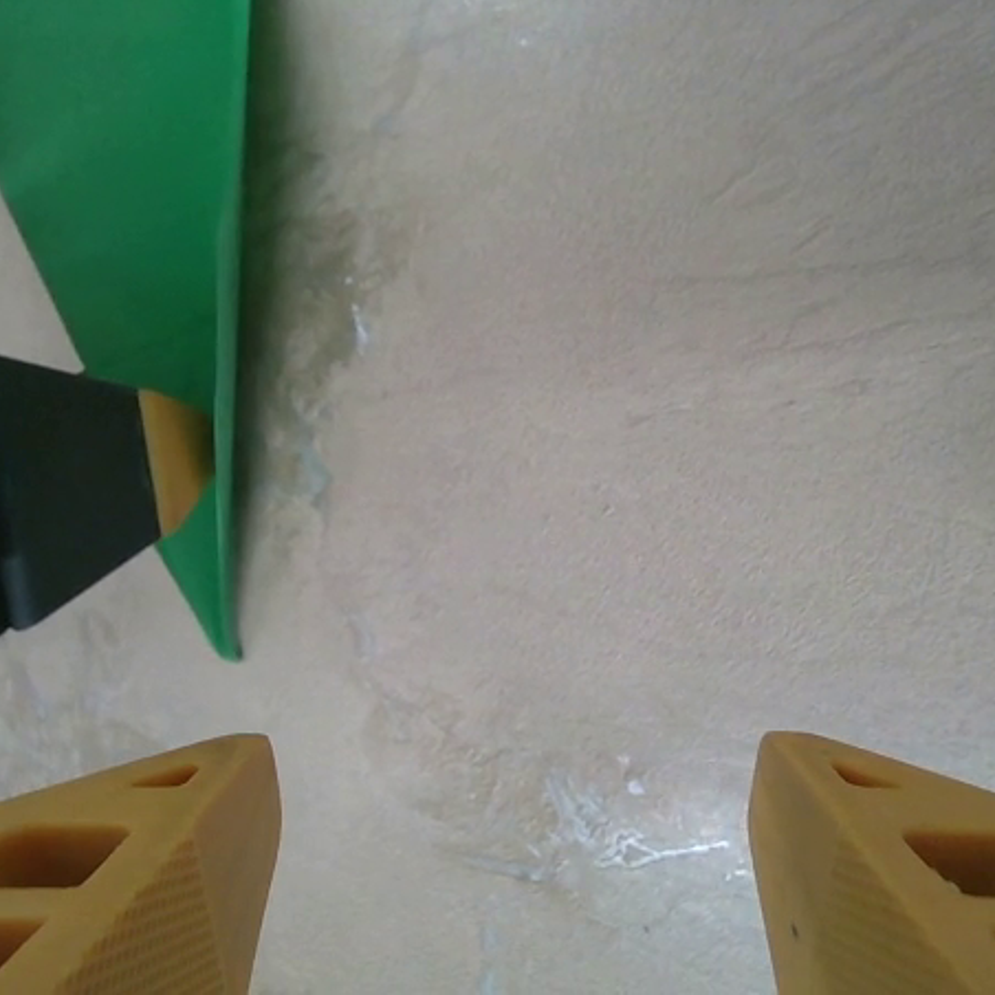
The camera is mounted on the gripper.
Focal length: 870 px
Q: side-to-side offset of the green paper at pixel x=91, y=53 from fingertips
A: left: 0.128 meters
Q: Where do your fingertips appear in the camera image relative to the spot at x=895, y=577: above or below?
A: below
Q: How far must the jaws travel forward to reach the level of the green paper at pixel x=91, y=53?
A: 0.214 meters
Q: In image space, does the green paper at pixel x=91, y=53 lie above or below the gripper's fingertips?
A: above
